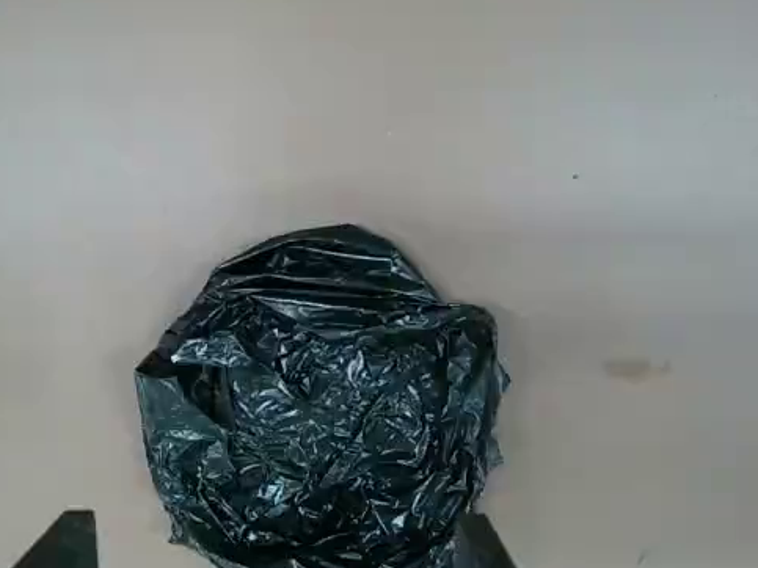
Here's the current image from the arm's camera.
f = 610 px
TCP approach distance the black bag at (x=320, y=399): 16.1 in
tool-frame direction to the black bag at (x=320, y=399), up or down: down
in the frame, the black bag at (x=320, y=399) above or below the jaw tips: above
